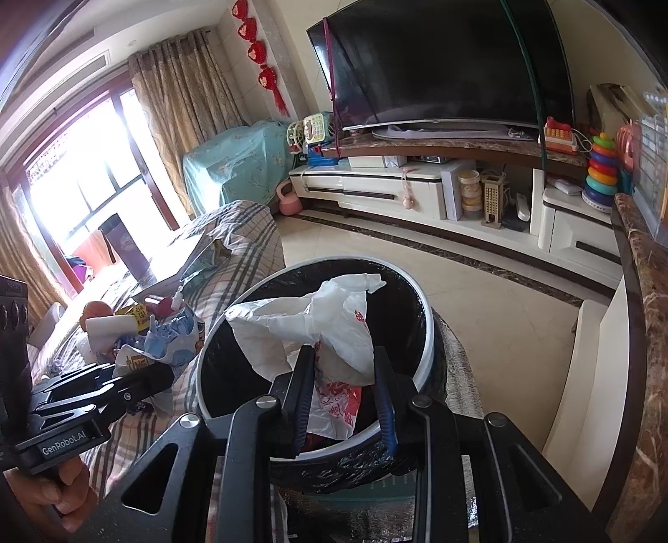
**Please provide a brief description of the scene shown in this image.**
A gripper is positioned over a black-lined bin holding crumpled white material in a living room, with a cluttered checked surface and a bright window to the left.

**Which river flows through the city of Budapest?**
The Danube

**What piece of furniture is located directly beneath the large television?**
A low cabinet with white drawers and a brown stone-like top is beneath the television.

**Distance between the point at pixel (x=309, y=326) and point (x=168, y=315) please
No need to be exact.**
14 in.

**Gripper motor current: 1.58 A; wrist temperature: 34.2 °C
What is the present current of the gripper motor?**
1.58 A

**Which is farther away in this picture, point (x=295, y=230) or the point at pixel (x=309, y=326)?**
Point (x=295, y=230).

**Which of point (x=358, y=338) and point (x=369, y=238) is the camera farther from?**
Point (x=369, y=238).

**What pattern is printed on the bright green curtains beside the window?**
The curtains beside the window are not bright green; they are a brownish beige.

